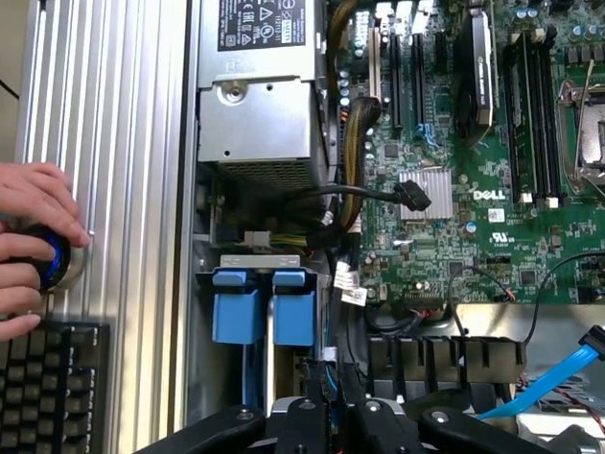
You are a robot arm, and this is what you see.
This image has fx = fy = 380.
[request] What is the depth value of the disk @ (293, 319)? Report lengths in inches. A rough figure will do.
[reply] 8
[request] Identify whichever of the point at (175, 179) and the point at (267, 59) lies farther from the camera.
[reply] point at (175, 179)
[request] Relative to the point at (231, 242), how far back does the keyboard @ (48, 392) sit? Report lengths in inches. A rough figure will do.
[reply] 4
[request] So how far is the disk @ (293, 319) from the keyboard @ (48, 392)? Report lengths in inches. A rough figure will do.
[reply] 11
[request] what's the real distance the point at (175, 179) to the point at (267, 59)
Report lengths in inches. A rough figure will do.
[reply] 9
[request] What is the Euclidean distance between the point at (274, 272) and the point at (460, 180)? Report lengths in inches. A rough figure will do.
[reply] 8
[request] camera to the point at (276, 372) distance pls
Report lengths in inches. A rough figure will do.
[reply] 8
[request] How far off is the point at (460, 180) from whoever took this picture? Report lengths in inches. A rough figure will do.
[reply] 13
